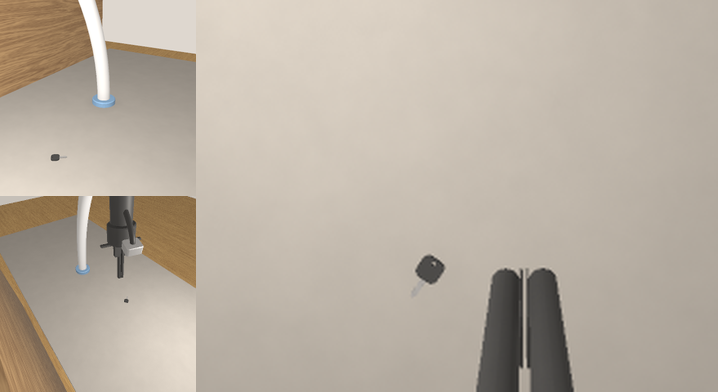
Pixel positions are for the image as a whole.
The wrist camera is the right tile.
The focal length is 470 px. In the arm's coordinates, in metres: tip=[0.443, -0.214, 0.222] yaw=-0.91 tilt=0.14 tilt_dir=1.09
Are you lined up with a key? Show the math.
Key: at (428, 273)
Going straight down, the gripper lands at: (541, 175)
Offset right in the image: about -0.104 m
Offset up in the image: about -0.091 m
Image right, in the arm's axes = (cos(yaw), sin(yaw)) = (cos(-0.91), sin(-0.91)) = (0.614, -0.790)
Image up, in the arm's axes = (-sin(yaw), cos(yaw)) = (0.790, 0.614)
Move = offset right * image right + offset up * image up = -0.104 * (0.614, -0.790) + (-0.091) * (0.790, 0.614) = (-0.136, 0.026) m
New position = tip + move = (0.443, -0.214) + (-0.136, 0.026) = (0.307, -0.188) m
Length of the move = sqrt((-0.136)^2 + 0.026^2) = 0.138 m
Lined up (within 0.02 m)? 0.138 >= 0.02, so no
